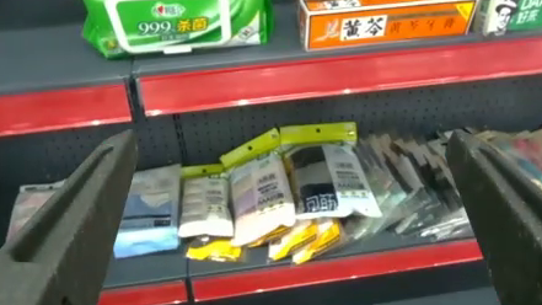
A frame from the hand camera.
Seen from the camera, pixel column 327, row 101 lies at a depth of 83.3 centimeters.
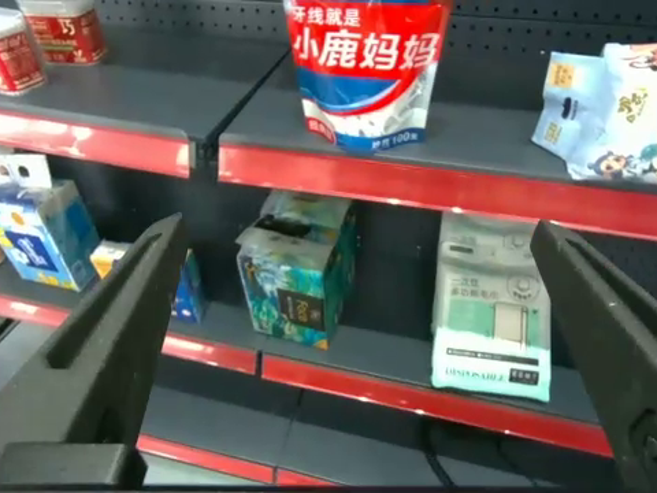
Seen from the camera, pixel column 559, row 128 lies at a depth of 42.7 centimeters.
